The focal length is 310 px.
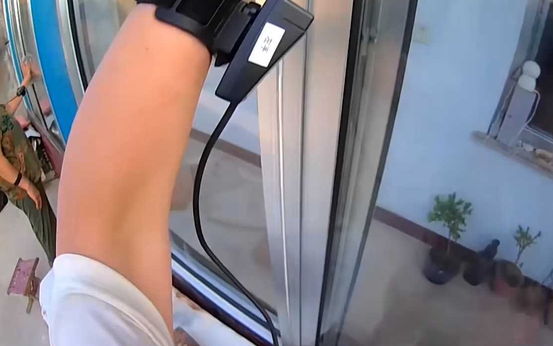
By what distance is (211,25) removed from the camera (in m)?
0.145

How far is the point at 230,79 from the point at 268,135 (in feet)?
0.481

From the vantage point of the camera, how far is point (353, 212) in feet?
1.129

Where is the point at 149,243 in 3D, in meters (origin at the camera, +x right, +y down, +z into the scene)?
(-0.073, 0.037, 0.159)

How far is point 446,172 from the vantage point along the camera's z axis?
167.4 centimetres

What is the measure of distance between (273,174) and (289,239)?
10.5 centimetres

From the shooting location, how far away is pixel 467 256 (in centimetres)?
142.6

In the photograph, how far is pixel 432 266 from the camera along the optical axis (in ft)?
4.817

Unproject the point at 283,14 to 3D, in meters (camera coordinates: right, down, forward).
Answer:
(0.001, -0.091, 0.158)

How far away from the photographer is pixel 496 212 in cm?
130.3

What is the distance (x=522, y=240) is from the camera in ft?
3.861

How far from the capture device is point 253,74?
17.0 cm

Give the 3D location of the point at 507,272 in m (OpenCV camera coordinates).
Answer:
(1.250, 0.509, 1.244)

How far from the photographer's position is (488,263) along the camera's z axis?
1.311 m
